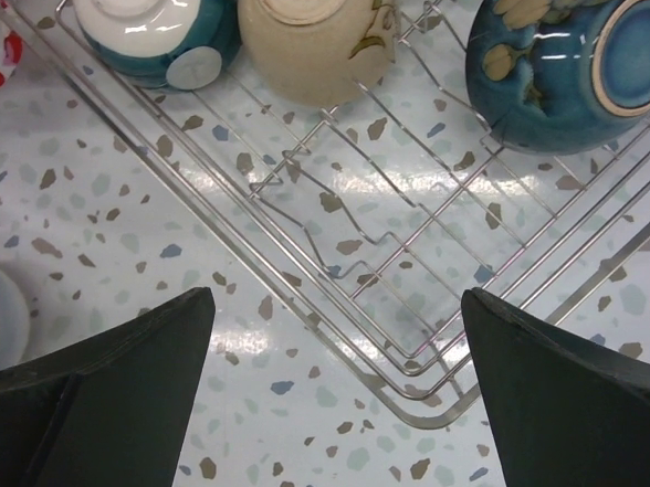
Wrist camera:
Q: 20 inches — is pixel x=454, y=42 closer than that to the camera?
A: Yes
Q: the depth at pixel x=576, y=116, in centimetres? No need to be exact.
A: 23
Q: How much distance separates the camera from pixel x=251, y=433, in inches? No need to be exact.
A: 14
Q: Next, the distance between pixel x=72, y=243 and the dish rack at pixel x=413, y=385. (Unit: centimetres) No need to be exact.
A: 31
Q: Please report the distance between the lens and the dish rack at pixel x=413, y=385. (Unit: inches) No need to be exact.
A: 14
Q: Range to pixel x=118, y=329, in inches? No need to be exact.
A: 4
